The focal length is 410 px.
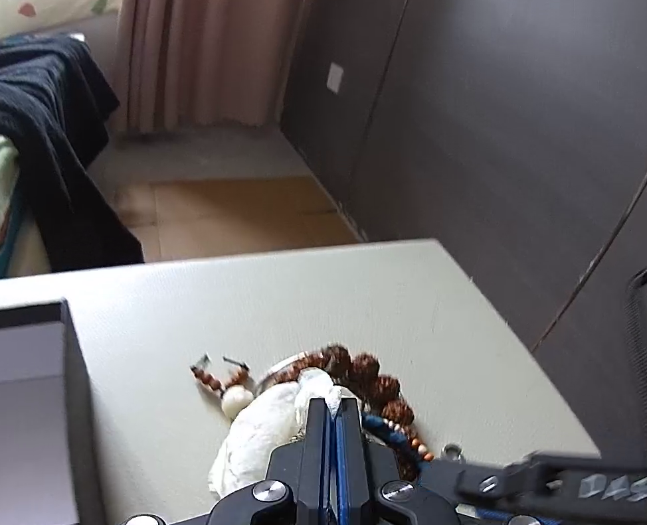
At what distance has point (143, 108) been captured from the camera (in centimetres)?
133.7

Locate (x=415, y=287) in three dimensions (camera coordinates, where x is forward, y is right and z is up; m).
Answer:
(0.326, 0.075, -0.019)

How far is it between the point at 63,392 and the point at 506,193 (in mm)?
746

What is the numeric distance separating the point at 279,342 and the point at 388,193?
2.780 ft

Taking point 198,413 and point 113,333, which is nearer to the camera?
point 198,413

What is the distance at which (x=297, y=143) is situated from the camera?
1.561 metres

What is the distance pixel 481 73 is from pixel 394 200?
1.335 ft

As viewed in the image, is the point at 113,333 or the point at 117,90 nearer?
the point at 113,333

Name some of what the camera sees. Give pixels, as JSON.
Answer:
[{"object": "crumpled clear bag", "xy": [260, 441]}]

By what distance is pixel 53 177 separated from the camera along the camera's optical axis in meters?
0.558

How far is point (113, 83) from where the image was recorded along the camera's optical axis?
1.228 metres

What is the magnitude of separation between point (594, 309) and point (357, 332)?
48.6 cm

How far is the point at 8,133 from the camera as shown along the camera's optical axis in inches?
17.61

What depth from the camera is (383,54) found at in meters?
1.004

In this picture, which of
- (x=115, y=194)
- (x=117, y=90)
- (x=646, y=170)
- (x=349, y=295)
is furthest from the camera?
(x=117, y=90)

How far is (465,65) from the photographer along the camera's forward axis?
75.5 centimetres

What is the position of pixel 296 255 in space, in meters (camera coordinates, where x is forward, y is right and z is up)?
(0.328, -0.022, 0.005)

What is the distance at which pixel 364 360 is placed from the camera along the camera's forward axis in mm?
234
